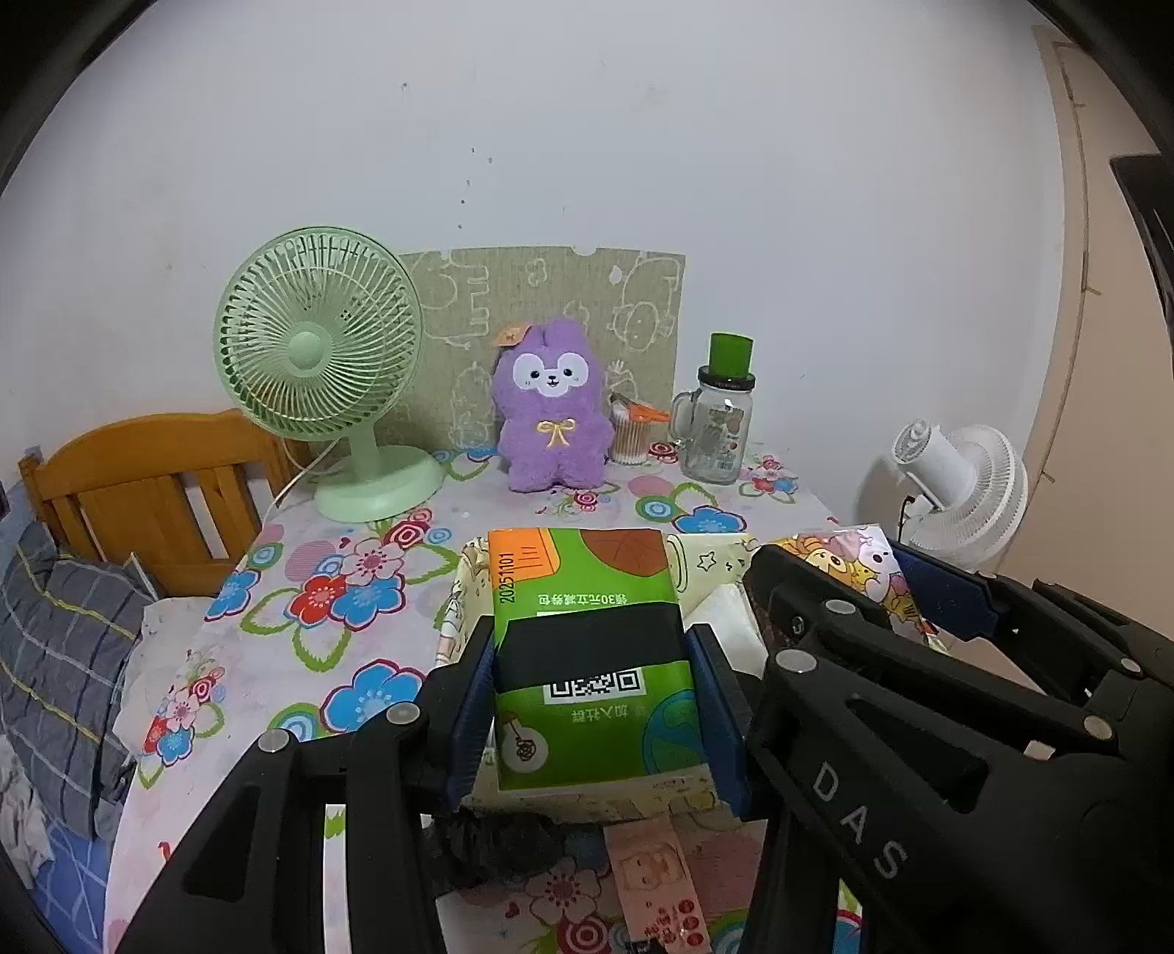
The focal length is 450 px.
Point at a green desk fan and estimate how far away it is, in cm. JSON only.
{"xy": [320, 329], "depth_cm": 32.2}
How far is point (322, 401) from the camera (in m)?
0.362
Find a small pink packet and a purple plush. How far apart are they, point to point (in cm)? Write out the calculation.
Small pink packet: pixel (658, 899), depth ~ 17.1 cm
Purple plush: pixel (548, 382), depth ~ 52.0 cm
Offset across the image ~ 36.8 cm
Depth offset = 52.0 - 17.1 = 34.9 cm
Distance = sqrt(offset across the image**2 + depth offset**2) = sqrt(36.8**2 + 34.9**2) = 50.7 cm
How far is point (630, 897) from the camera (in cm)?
17.2
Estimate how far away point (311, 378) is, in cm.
34.2
